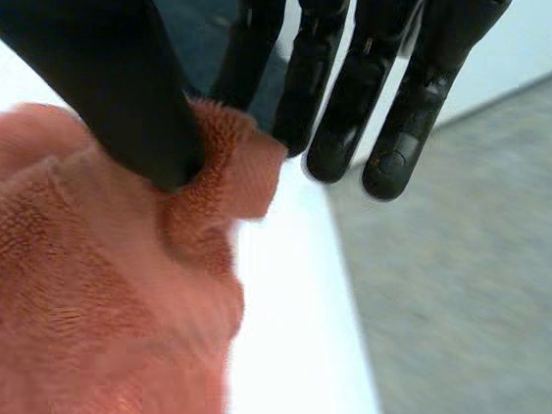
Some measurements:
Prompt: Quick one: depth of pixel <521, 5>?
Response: Approx. 24.3 inches

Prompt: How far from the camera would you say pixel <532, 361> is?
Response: Approx. 20.4 inches

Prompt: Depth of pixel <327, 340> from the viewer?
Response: Approx. 19.6 inches

